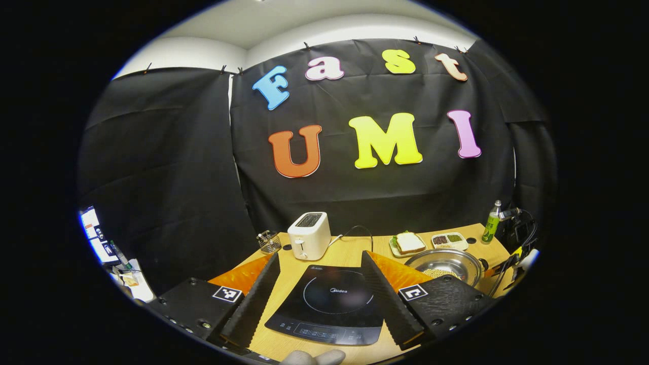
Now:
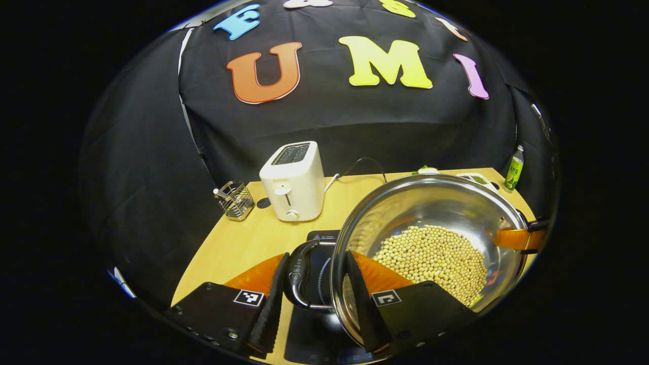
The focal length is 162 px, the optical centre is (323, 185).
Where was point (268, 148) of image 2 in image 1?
[296, 211]
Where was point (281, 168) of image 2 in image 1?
[300, 228]
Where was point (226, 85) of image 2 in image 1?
[268, 156]
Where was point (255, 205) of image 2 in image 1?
[282, 247]
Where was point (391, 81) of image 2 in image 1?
[387, 161]
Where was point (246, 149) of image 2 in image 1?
[280, 209]
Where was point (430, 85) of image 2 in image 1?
[420, 159]
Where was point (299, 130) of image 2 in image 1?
[318, 201]
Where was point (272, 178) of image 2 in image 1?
[294, 234]
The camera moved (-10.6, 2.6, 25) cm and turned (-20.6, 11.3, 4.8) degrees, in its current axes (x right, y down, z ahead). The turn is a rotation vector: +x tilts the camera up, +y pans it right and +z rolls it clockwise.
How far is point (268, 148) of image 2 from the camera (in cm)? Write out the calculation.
In image 1: (296, 211)
Lens distortion: too large to triangulate
Depth ~ 58.5 cm
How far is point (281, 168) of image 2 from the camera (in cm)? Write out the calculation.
In image 1: (300, 228)
Lens distortion: too large to triangulate
Depth ~ 32.8 cm
